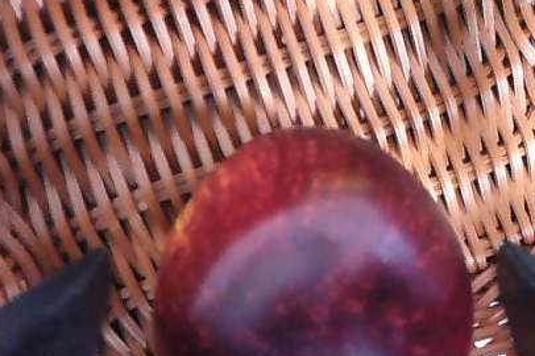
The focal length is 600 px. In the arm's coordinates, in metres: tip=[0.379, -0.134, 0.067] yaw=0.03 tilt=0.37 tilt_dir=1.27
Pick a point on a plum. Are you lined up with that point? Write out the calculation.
Plum: at (315, 282)
Where the gripper would land: (311, 262)
Error right in the image ≈ -0.003 m
Error up in the image ≈ 0.004 m
Image right, in the arm's axes = (cos(yaw), sin(yaw)) = (cos(0.03), sin(0.03)) = (1.000, 0.030)
Image up, in the arm's axes = (-sin(yaw), cos(yaw)) = (-0.030, 1.000)
Move = error right × image right + error up × image up = -0.003 × (1.000, 0.030) + 0.004 × (-0.030, 1.000) = (-0.003, 0.004) m
New position = tip + move = (0.379, -0.134) + (-0.003, 0.004) = (0.376, -0.130) m
Length of the move = √((-0.003)² + 0.004²) = 0.005 m
Lined up (within 0.02 m)? 0.005 < 0.02, so yes
